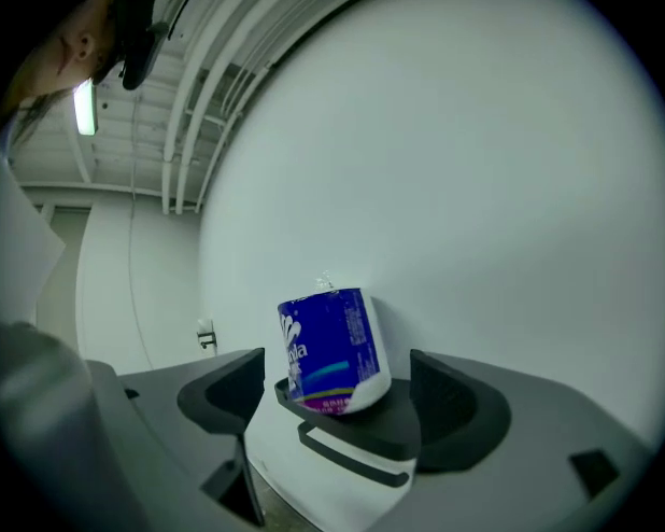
the surface at <284, 316> camera range (centimetres): 13.8
depth of the surface at <273, 413> (centimetres): 34.3
nearest to cam (the surface at <334, 143>|the surface at <273, 411>): surface at <334, 143>
lens-to-surface at <340, 203> distance (centimetres): 22.6
camera range to the surface at <397, 335> (centimetres): 16.1
distance from camera to the surface at <395, 273> (centimetres): 16.9
